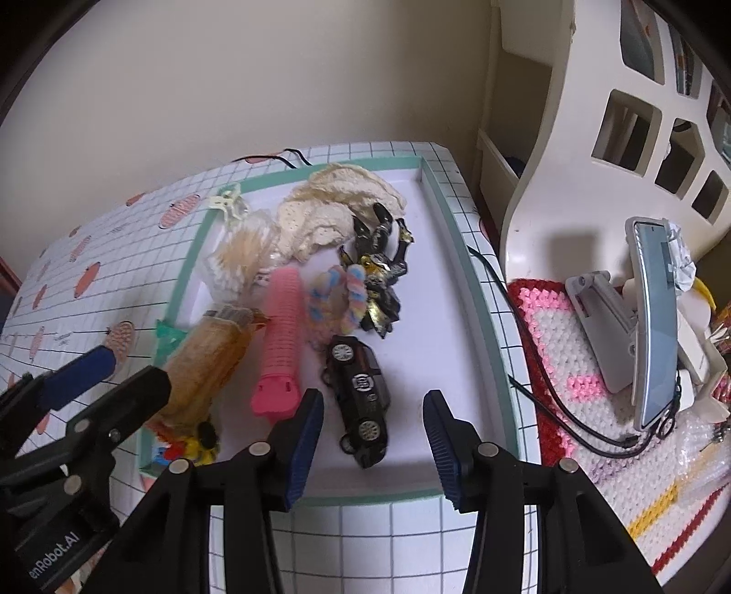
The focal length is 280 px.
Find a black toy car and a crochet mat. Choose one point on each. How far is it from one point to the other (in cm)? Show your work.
Black toy car: pixel (361, 393), depth ≈ 13.8 cm
Crochet mat: pixel (585, 384), depth ≈ 17.3 cm
Difference across the image ≈ 17.7 cm
Depth difference = 17.3 - 13.8 = 3.5 cm
Distance = √(difference across the image² + depth difference²) = √(17.7² + 3.5²) = 18.0 cm
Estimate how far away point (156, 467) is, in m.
0.125
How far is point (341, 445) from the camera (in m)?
0.150
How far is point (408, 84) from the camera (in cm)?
31.7
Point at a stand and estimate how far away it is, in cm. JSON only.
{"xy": [607, 335], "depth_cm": 18.2}
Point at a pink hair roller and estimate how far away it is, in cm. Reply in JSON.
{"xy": [281, 338], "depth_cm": 16.1}
